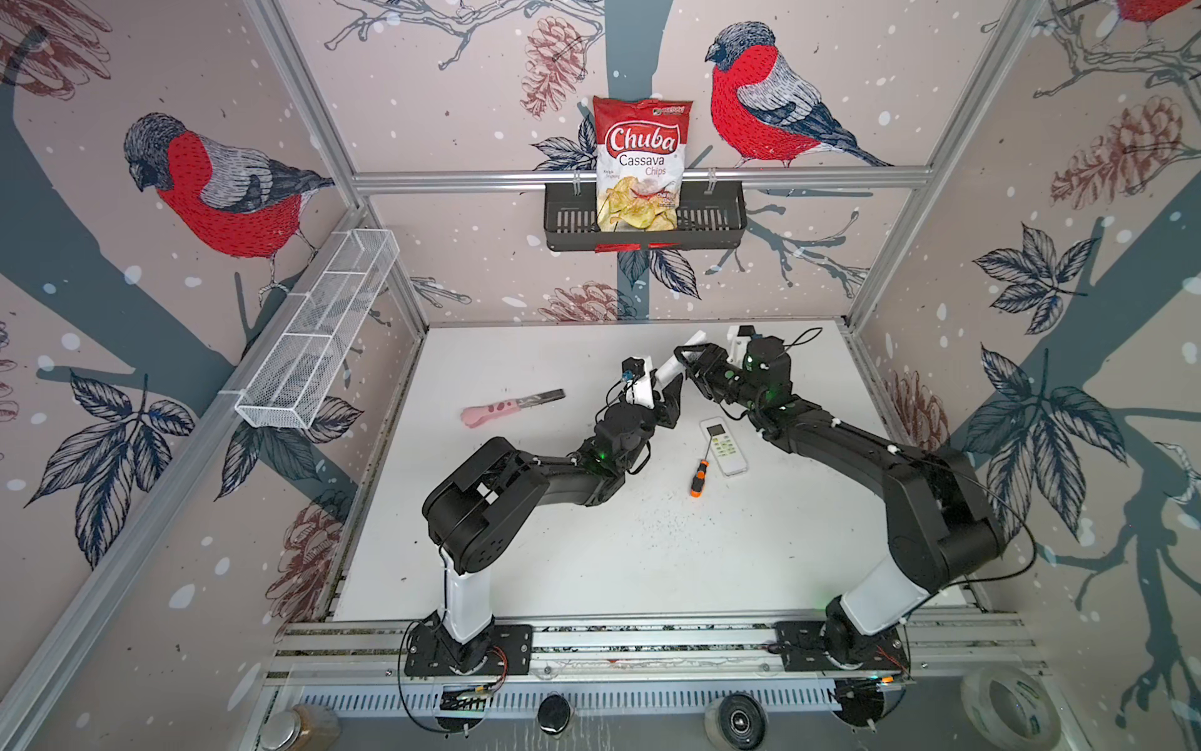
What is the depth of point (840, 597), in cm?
66.0
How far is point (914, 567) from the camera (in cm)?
48.5
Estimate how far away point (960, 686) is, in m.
0.716
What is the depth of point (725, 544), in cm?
86.4
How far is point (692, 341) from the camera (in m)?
0.864
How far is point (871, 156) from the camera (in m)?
0.941
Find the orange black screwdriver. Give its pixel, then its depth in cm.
(697, 485), 91.7 cm
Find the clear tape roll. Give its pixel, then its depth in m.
(1011, 706), 0.709 m
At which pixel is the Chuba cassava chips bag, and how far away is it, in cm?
(642, 144), 84.1 cm
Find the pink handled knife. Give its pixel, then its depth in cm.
(481, 413), 102.3 cm
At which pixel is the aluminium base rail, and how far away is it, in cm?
(721, 651), 75.7 cm
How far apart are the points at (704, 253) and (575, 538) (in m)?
0.728
